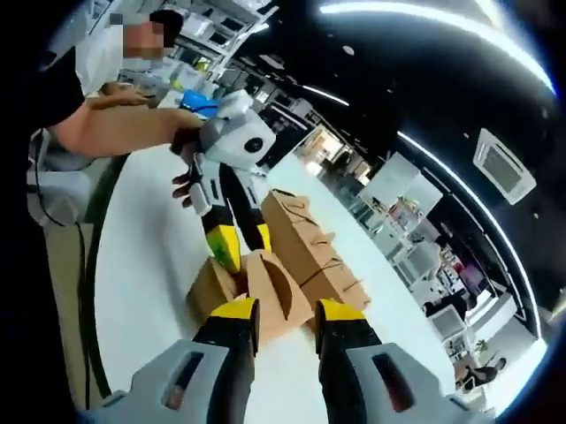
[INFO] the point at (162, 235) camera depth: 228 millimeters
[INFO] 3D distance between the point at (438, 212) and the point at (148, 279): 6044 millimeters
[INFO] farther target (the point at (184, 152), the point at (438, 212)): the point at (438, 212)
